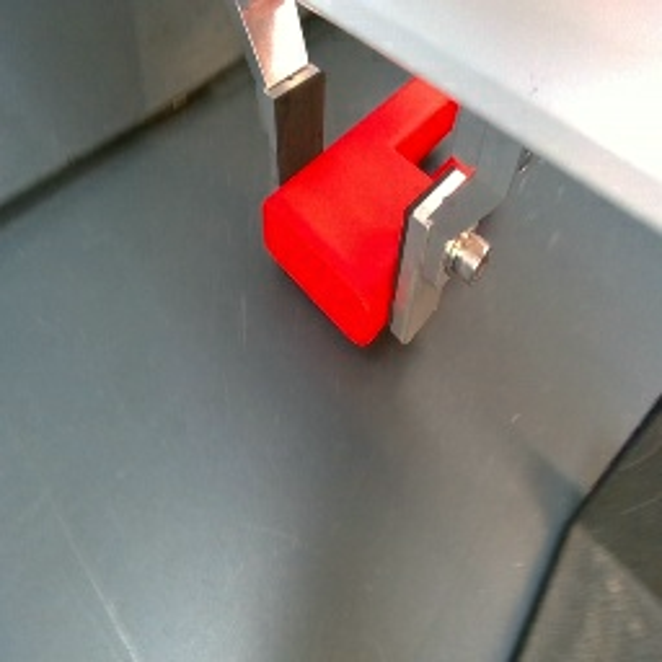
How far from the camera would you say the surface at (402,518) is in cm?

About 12.1 centimeters

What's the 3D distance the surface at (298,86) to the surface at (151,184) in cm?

About 7.7 centimeters

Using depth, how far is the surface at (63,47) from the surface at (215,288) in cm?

About 10.0 centimeters

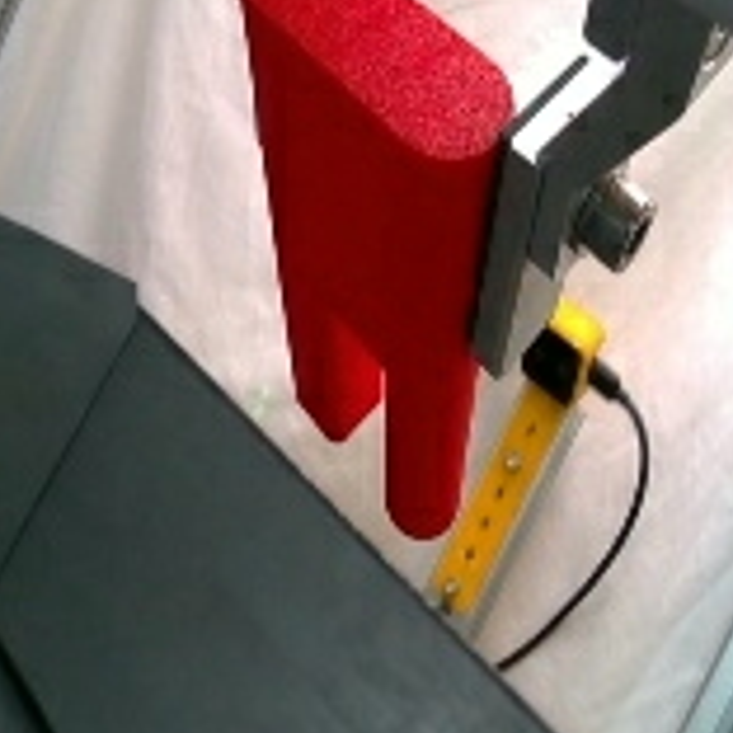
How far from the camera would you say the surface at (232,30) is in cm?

About 75.0 centimeters

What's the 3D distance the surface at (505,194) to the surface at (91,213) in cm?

About 77.4 centimeters

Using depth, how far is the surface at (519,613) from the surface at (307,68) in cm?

About 48.0 centimeters

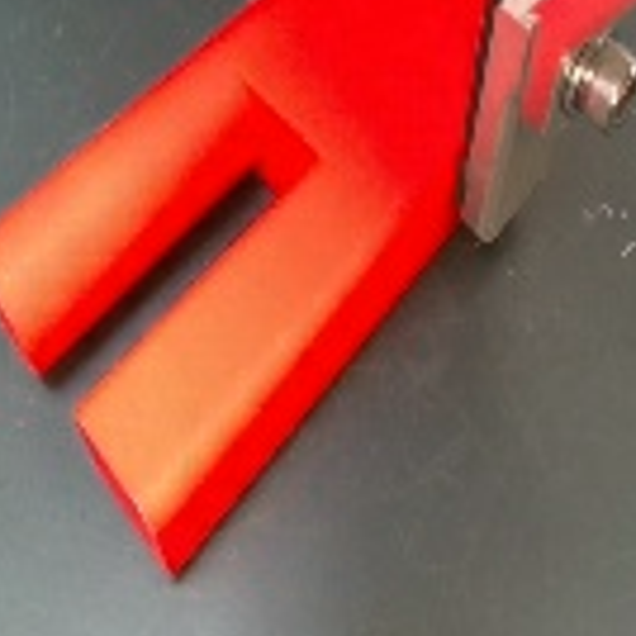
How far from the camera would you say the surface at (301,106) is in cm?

About 13.4 centimeters

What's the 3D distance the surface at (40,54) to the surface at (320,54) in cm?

About 6.4 centimeters

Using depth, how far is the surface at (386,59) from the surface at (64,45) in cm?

About 7.3 centimeters

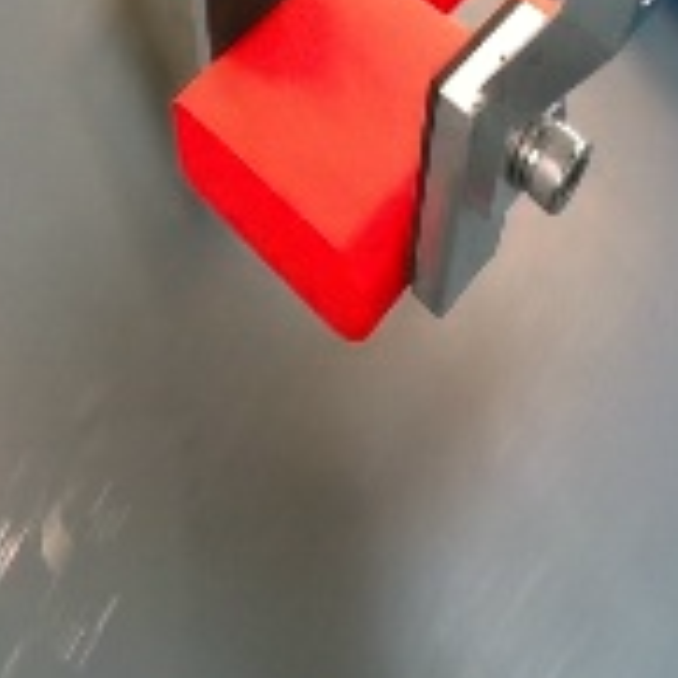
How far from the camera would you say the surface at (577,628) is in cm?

About 20.4 centimeters

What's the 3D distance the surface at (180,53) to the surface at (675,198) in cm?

About 18.8 centimeters

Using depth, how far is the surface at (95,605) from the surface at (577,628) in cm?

About 13.3 centimeters

